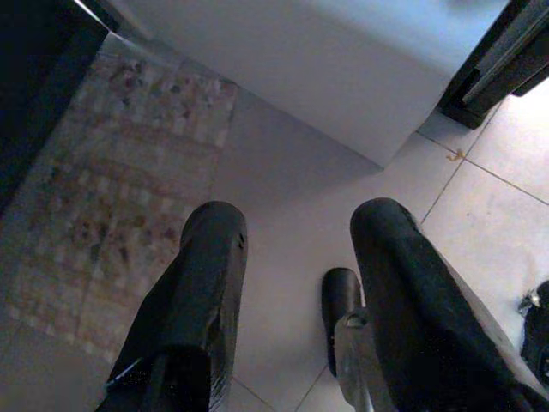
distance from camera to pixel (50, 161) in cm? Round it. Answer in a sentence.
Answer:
Relative to the camera, pixel (50, 161) sits at a depth of 77 centimeters.
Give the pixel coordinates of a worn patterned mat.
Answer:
(129, 172)
